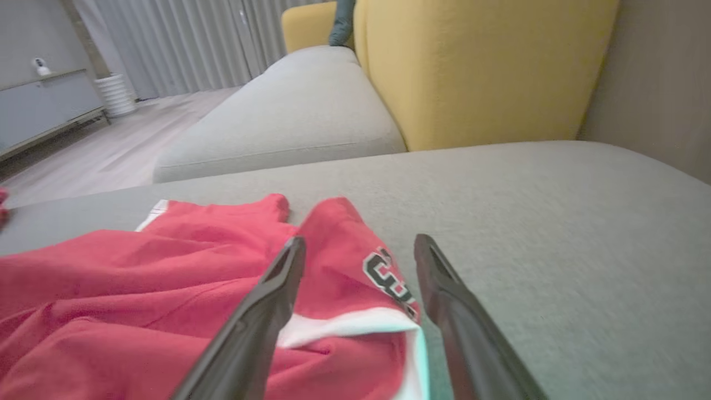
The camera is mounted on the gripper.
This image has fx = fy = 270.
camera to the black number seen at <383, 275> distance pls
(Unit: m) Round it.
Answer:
0.15 meters.
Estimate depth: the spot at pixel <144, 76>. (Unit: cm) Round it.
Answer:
323 centimeters.
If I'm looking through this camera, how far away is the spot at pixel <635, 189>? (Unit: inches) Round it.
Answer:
10 inches.
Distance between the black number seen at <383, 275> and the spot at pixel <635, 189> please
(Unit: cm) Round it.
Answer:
29 centimeters.
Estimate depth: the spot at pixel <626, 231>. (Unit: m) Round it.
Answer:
0.21 meters.
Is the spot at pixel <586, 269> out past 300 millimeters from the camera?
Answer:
Nope.
